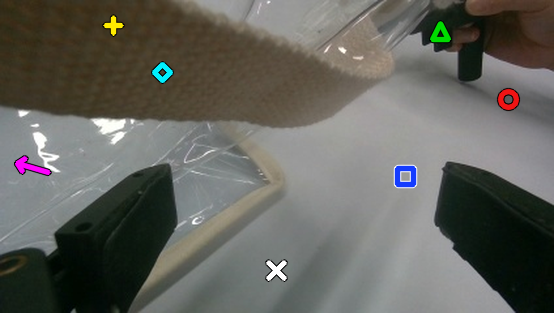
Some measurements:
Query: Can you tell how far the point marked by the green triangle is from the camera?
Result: 288 mm
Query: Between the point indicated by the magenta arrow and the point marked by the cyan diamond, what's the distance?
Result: 172 mm
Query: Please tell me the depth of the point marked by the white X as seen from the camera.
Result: 142 mm
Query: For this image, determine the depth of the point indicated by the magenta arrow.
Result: 155 mm
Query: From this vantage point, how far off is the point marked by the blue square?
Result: 208 mm
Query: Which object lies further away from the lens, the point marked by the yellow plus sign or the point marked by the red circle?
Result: the point marked by the red circle
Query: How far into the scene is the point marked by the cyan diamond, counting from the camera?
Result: 39 mm
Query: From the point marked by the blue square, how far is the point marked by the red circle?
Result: 230 mm
